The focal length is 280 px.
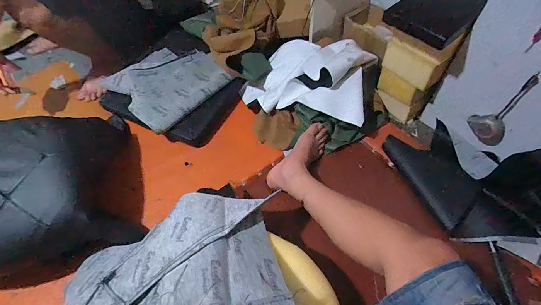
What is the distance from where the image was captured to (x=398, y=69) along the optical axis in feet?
2.580

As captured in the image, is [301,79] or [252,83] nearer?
[301,79]

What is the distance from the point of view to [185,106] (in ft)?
2.953

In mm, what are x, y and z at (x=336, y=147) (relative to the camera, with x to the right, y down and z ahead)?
(201, -15, 858)

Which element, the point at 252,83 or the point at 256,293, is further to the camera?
the point at 252,83

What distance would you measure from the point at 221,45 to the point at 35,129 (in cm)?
60.6

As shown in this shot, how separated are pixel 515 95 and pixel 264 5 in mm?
793

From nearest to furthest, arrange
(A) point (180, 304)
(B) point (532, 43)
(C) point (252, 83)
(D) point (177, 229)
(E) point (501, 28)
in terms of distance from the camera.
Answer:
(A) point (180, 304) → (D) point (177, 229) → (B) point (532, 43) → (E) point (501, 28) → (C) point (252, 83)

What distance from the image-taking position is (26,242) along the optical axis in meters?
0.599

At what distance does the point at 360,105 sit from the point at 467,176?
0.349 meters

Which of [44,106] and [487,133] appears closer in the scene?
[487,133]

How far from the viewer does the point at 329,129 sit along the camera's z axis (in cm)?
85.1

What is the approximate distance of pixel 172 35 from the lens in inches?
42.76

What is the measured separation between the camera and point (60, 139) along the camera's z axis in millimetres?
684

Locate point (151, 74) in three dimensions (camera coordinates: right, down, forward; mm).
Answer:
(-419, -274, 991)

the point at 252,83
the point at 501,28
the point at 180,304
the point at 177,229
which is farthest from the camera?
the point at 252,83

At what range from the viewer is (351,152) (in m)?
0.862

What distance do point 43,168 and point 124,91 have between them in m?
0.397

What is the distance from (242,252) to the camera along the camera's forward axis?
521 mm

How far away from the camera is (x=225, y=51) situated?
0.996m

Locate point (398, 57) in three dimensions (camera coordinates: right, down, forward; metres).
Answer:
(0.348, -0.257, 0.764)

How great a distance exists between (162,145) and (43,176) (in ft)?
1.044

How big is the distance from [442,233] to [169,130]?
82.8 centimetres
